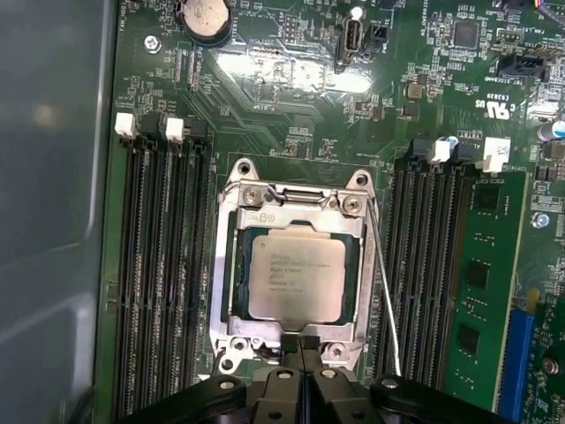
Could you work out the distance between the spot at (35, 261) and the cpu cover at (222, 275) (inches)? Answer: About 2.9 inches
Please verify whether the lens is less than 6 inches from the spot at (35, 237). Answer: Yep
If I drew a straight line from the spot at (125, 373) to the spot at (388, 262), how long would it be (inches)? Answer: About 5.3 inches
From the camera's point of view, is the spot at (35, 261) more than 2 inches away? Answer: Yep
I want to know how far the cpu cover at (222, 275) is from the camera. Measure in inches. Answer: About 6.4 inches
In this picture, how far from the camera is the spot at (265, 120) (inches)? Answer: About 6.4 inches
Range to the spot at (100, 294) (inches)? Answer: About 6.4 inches
